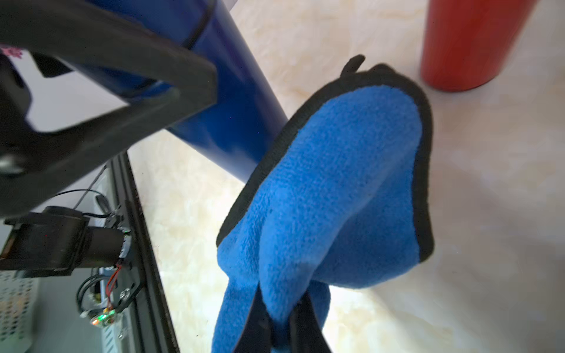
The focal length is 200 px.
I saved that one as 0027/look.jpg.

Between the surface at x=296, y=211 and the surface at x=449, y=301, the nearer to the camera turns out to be the surface at x=296, y=211.
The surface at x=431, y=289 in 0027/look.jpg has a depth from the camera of 6.8 inches.
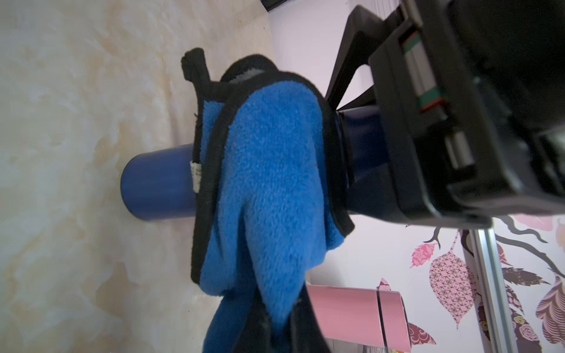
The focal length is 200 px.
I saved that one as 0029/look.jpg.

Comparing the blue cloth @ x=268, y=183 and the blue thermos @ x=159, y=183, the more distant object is the blue thermos.
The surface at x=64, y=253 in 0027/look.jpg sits 11.2 inches from the camera.
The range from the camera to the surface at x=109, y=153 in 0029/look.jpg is 7.3 inches.
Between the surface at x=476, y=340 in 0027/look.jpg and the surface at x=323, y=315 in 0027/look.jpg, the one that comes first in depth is the surface at x=323, y=315 in 0027/look.jpg.
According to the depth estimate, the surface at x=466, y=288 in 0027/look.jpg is 6.5 inches from the camera.
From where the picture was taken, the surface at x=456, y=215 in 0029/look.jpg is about 2.5 inches away.
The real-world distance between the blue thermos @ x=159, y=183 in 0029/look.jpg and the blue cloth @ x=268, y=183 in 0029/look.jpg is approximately 5.3 inches.
